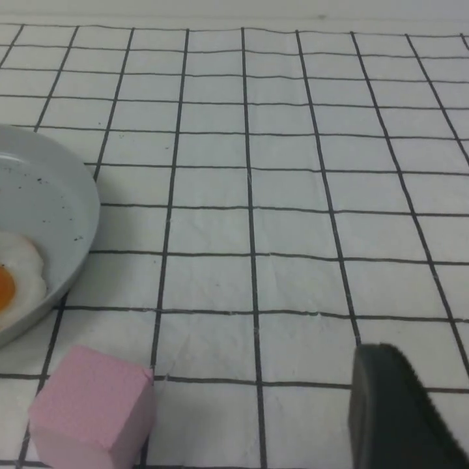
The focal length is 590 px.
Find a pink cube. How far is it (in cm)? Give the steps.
Position in the image: (93, 408)
Edges: (36, 396), (148, 433)
Apparent size = sqrt((148 - 36)**2 + (433 - 396)**2) = 118 px
Physical size ~ 4.6 cm
Distance = focal length * physical size / apparent size = 590 * 4.6 / 118 = 23.0 cm
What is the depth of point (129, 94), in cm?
43.6
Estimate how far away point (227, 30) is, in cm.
51.6
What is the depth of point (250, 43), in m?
0.498
